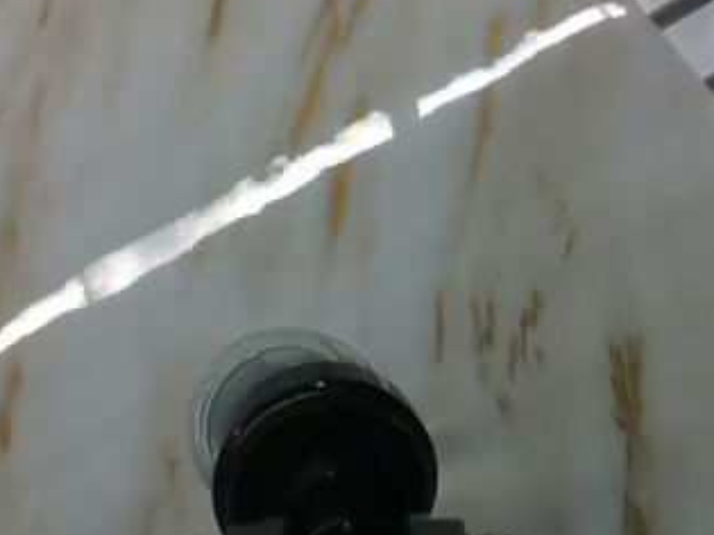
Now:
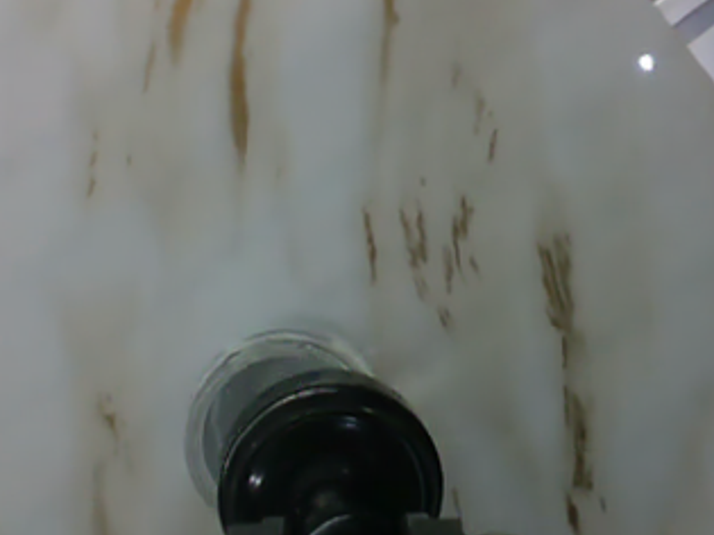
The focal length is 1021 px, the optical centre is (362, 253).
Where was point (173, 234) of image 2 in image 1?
[261, 301]
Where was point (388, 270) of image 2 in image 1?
[454, 353]
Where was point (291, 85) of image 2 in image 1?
[388, 180]
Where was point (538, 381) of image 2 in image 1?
[596, 484]
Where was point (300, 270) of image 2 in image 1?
[370, 345]
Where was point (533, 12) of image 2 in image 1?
[622, 130]
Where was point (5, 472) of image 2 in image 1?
[71, 502]
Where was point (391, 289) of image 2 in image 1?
[454, 371]
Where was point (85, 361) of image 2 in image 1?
[162, 407]
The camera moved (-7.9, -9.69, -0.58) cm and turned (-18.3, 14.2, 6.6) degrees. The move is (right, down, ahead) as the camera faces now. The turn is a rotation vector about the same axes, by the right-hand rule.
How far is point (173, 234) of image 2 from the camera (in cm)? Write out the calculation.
Same point in image 1: (261, 301)
Lens distortion: small
Corrected for the turn = (261, 301) rotated by (18.3, -14.2, -6.6) degrees = (-30, -12)
Disparity in y = -12 - 234 = -246 px
Pixels from centre = -12 - 253 = -265 px
Depth = (focal length × move down - pixels from centre × move ahead) / disparity = (1021 × (-9.69) - (-265) × (-0.58)) / (-246) = (-9893.49 - 153.7) / (-246) = -10047.19 / (-246) = 40.8 cm
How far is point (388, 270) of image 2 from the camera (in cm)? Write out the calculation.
Same point in image 1: (454, 353)
Lens distortion: small
Corrected for the turn = (454, 353) rotated by (18.3, -14.2, -6.6) degrees = (189, 25)
Disparity in y = 25 - 270 = -245 px
Pixels from centre = 25 - 253 = -228 px
Depth = (focal length × move down - pixels from centre × move ahead) / disparity = (1021 × (-9.69) - (-228) × (-0.58)) / (-245) = (-9893.49 - 132.24) / (-245) = -10025.73 / (-245) = 40.9 cm
